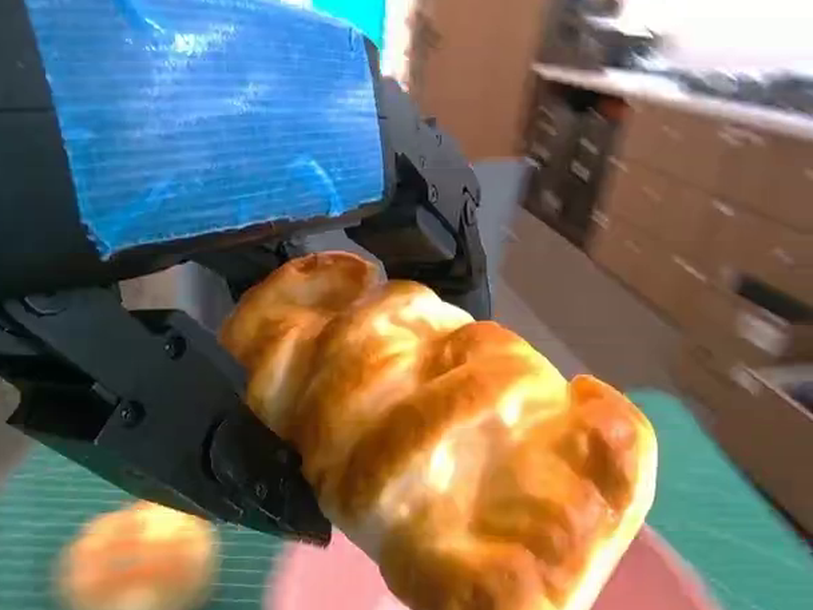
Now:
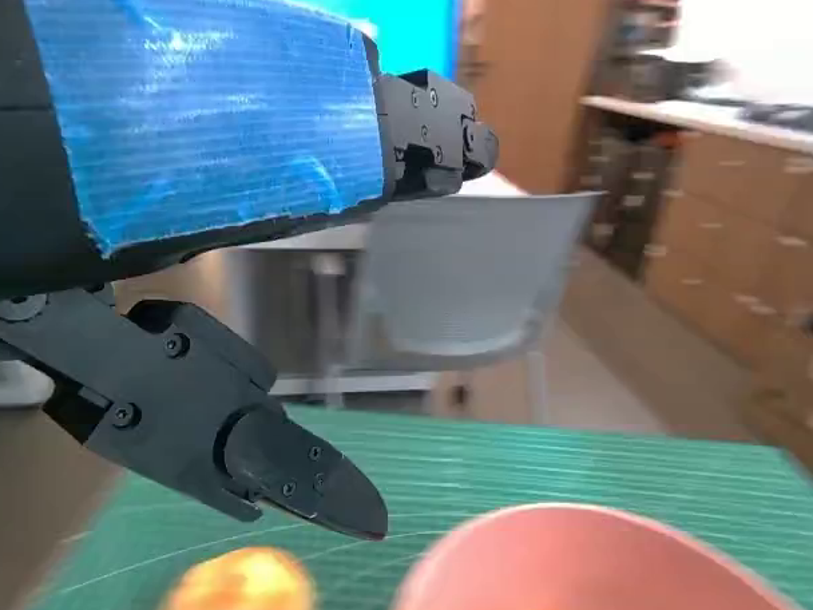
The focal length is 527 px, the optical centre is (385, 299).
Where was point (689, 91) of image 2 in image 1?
[635, 60]
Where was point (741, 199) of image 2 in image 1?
[679, 168]
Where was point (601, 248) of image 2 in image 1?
[547, 214]
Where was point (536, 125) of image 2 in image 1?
[488, 92]
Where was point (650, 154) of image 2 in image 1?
[597, 124]
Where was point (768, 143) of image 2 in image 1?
[704, 113]
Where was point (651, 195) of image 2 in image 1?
[597, 165]
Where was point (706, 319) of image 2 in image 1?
[646, 283]
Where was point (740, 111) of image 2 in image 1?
[682, 83]
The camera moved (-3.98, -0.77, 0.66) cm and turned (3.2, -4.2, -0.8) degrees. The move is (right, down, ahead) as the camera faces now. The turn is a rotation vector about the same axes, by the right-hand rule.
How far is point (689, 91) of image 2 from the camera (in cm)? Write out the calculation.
In image 1: (635, 60)
Lens distortion: small
Without the rotation = (635, 60) rotated by (-3.2, 4.2, 0.8) degrees = (681, 90)
Shift in x = 681 - 689 = -8 px, too small to triangulate
Depth: about 231.6 cm
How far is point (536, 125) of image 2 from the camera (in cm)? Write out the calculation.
In image 1: (488, 92)
Lens distortion: small
Without the rotation = (488, 92) rotated by (-3.2, 4.2, 0.8) degrees = (529, 124)
Shift in x = 529 - 536 = -7 px, too small to triangulate
Depth: about 292.2 cm
